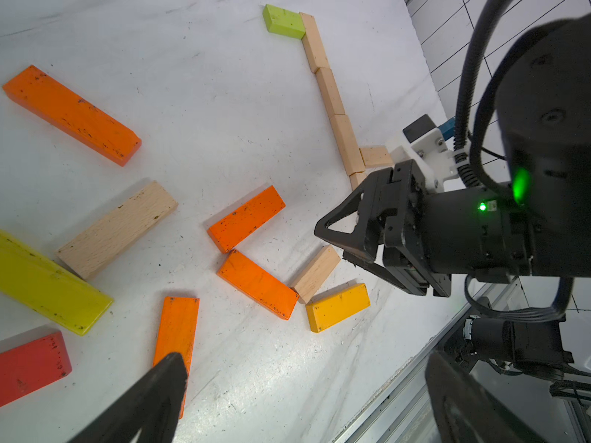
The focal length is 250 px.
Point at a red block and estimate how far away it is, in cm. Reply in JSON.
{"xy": [33, 362], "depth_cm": 16.7}
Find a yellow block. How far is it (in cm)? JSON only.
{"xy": [45, 282], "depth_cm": 17.7}
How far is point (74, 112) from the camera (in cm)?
20.8
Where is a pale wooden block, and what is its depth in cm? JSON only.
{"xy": [113, 233], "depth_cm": 20.5}
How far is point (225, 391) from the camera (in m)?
0.235
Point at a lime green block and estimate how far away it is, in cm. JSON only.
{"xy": [284, 22], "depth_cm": 36.2}
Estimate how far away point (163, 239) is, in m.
0.235
